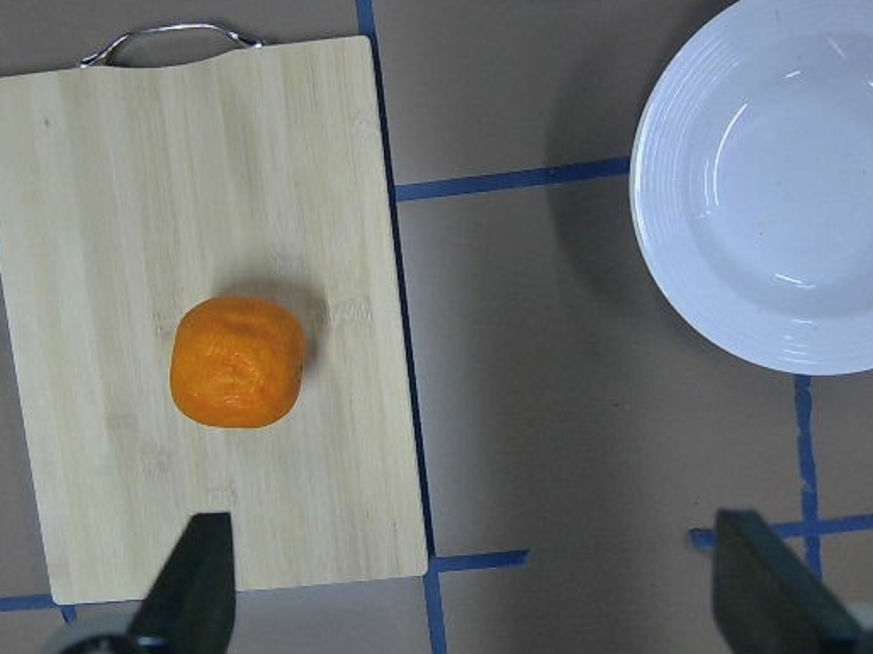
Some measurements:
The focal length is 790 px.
(1) Find the true width of the orange. Use a full sentence.
Solution: The breadth of the orange is about 7.0 cm.
